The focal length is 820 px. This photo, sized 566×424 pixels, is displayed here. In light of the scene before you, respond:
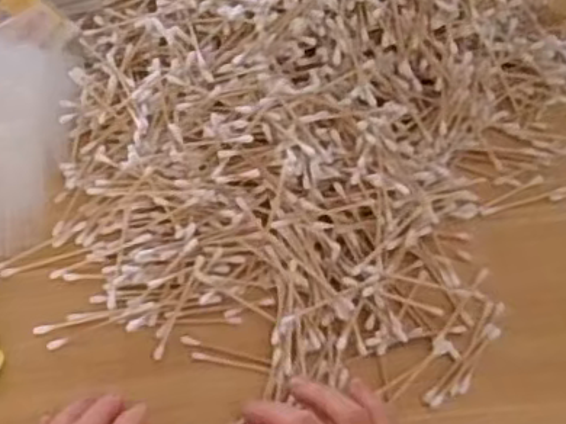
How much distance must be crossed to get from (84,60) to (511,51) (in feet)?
0.997

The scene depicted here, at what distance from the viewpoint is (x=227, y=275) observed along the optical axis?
522 mm

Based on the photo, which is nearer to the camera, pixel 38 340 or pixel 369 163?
pixel 38 340

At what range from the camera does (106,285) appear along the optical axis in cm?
50.8

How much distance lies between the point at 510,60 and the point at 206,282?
0.901ft

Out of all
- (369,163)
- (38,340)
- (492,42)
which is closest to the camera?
(38,340)

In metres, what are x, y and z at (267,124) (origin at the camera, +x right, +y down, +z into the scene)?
(-0.010, -0.057, 0.535)

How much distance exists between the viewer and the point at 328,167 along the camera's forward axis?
53.5 centimetres

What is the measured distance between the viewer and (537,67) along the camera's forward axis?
614 mm

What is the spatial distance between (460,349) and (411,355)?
3.4 centimetres

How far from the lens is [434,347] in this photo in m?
0.529

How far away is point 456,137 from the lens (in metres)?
0.592

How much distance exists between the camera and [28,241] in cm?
51.6

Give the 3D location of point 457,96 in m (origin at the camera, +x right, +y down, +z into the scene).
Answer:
(0.119, -0.081, 0.587)

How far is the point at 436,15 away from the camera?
580 mm

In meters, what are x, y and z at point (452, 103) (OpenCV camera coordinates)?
(0.115, -0.076, 0.588)

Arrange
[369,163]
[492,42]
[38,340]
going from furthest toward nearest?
[492,42] → [369,163] → [38,340]

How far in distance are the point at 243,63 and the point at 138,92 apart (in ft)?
0.240

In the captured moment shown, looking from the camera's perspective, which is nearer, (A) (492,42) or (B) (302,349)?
(B) (302,349)

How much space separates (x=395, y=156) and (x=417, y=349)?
0.121 m

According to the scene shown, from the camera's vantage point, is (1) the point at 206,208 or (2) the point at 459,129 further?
(2) the point at 459,129

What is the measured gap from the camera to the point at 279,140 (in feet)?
1.758

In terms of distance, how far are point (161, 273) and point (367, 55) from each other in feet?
0.683
